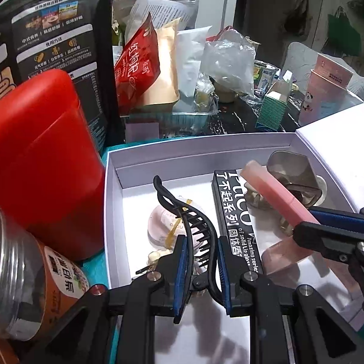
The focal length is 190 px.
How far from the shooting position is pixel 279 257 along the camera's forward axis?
11.6cm

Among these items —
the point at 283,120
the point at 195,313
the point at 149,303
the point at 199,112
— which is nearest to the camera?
the point at 149,303

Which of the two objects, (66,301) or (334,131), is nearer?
(66,301)

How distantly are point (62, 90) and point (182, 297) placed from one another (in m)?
0.132

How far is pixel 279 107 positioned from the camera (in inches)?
10.24

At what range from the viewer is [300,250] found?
106 mm

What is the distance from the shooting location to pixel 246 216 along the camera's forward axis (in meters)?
0.161

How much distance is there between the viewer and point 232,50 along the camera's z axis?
0.224 m

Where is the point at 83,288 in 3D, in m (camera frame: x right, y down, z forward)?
(-0.080, 0.081, 0.112)

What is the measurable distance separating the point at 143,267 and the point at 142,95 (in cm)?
19.7

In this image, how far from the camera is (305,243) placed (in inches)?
3.62

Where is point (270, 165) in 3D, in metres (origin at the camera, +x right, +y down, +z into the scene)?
(0.078, -0.016, 0.151)

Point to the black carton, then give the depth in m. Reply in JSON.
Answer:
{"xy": [235, 226], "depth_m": 0.155}

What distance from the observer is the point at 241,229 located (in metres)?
0.153

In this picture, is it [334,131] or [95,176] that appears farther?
[334,131]

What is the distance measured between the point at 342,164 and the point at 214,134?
20.1 cm

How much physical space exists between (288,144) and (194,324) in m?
0.229

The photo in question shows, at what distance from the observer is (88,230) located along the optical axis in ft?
0.446
